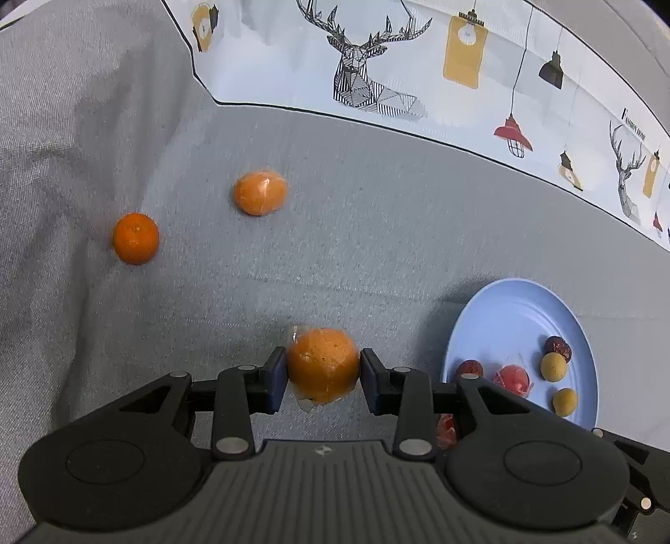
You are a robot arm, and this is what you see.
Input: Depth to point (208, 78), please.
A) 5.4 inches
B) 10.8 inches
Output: B
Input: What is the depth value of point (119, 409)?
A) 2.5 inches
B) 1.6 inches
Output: A
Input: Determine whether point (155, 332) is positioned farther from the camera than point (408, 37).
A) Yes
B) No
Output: B
